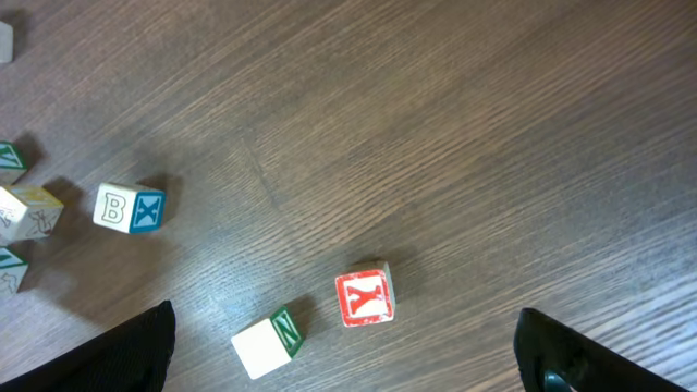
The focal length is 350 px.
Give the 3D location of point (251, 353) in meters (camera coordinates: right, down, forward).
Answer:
(-0.059, 0.099, 0.219)

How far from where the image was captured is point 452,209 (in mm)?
224

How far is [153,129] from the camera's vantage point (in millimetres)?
266

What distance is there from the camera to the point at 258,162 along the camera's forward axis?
0.819 ft

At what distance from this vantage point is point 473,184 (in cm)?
22.2

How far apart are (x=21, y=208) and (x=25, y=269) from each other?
6.8cm

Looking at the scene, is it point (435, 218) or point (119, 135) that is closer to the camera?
point (435, 218)

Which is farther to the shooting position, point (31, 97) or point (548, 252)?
point (31, 97)

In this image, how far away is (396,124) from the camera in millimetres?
231

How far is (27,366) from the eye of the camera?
288mm

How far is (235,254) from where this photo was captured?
0.830 ft

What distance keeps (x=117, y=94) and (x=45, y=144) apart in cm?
7.8

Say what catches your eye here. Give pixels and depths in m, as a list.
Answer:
- green-faced cube (267, 342): 0.217 m

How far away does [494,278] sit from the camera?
220 mm

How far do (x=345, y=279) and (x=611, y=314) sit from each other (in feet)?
0.52

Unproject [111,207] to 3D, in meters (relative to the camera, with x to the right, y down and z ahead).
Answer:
(-0.159, 0.008, 0.238)

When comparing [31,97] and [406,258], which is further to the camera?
[31,97]

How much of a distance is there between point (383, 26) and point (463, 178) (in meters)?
0.11
